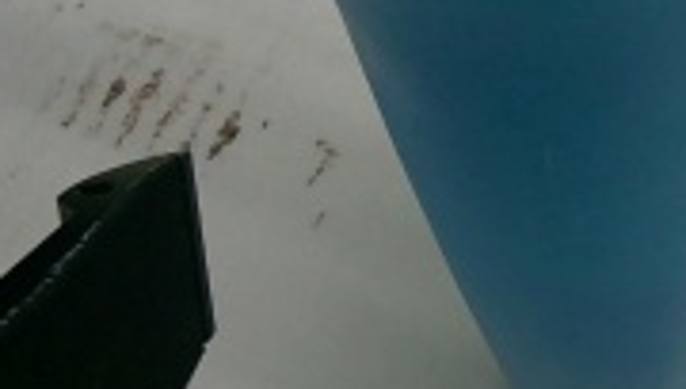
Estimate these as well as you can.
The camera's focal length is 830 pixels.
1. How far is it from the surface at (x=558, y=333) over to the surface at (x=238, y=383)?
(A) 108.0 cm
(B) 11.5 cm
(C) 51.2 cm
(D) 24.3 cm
(B)
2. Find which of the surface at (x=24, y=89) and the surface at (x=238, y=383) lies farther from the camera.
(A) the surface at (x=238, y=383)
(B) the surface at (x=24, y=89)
(B)
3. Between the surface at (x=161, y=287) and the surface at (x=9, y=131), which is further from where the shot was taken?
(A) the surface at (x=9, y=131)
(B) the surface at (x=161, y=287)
(A)
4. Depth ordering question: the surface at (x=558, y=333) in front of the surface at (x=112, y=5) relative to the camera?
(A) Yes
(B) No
(A)
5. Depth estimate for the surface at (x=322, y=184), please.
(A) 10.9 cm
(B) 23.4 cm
(B)
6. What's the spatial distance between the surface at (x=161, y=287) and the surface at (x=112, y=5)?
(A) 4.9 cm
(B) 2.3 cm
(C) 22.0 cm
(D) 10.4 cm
(C)
